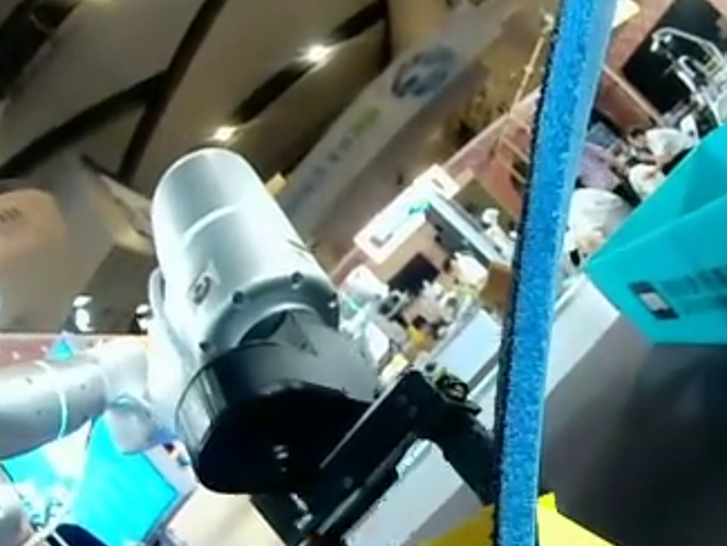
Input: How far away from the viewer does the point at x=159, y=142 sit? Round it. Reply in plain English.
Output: The range from the camera to the point at x=159, y=142 is 5.91 metres.
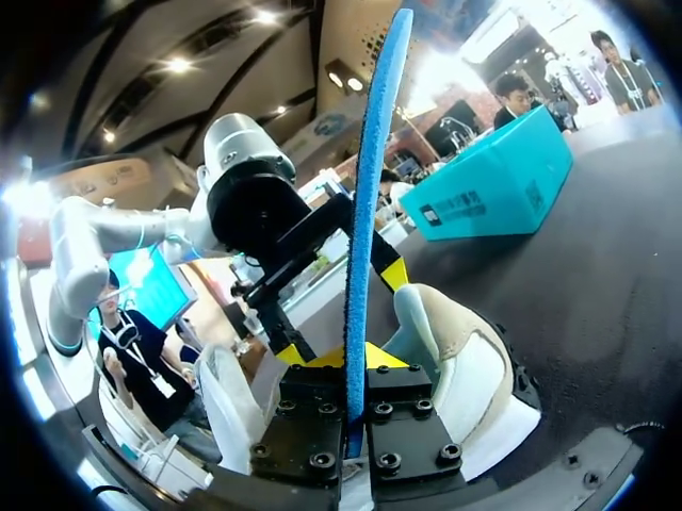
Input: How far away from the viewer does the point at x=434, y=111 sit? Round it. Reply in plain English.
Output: The range from the camera to the point at x=434, y=111 is 4.71 metres.
